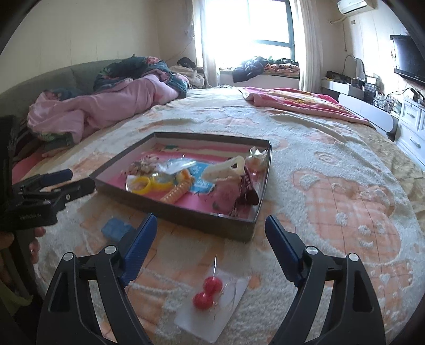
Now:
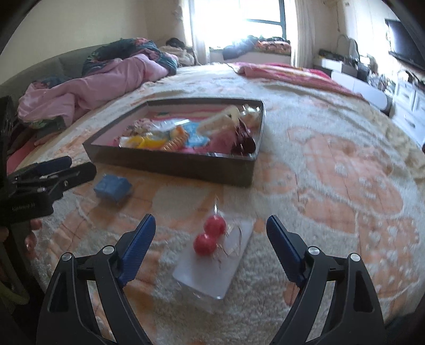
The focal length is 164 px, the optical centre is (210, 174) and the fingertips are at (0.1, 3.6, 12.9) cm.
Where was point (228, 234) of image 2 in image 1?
[224, 293]
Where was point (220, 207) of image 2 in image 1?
[219, 265]
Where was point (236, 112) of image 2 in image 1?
[242, 161]
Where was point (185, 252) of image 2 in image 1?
[185, 302]
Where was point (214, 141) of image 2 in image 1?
[218, 192]
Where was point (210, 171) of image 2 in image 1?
[212, 227]
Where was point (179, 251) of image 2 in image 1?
[180, 300]
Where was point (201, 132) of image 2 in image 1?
[206, 179]
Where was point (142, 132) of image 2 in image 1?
[148, 172]
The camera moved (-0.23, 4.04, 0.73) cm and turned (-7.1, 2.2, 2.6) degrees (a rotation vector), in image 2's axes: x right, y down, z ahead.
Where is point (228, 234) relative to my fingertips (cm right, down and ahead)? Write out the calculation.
Match in image 1: (224, 293)
Lens distortion: too large to triangulate
Depth by eye ≈ 12.2 cm
Right of the camera ≈ 1.4 cm
Down from the camera ≈ 4.8 cm
Offset = (right, down, depth) - fingertips = (1.4, 4.8, 12.2) - (0.1, 3.6, 12.9) = (1.3, 1.2, -0.7) cm
Between the fingers? yes
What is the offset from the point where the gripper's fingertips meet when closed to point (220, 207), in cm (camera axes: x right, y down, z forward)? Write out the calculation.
Match in image 1: (219, 265)
Lens distortion: too large to triangulate
Depth by eye ≈ 15.6 cm
Right of the camera = (x - centre x) × depth / focal length = (220 - 210) × 15.6 / 164 = 1.0 cm
Down from the camera = (y - centre y) × depth / focal length = (207 - 174) × 15.6 / 164 = 3.1 cm
Offset = (right, down, depth) - fingertips = (1.0, 3.1, 15.6) - (0.1, 3.6, 12.9) = (0.9, -0.5, 2.7) cm
Between the fingers? no
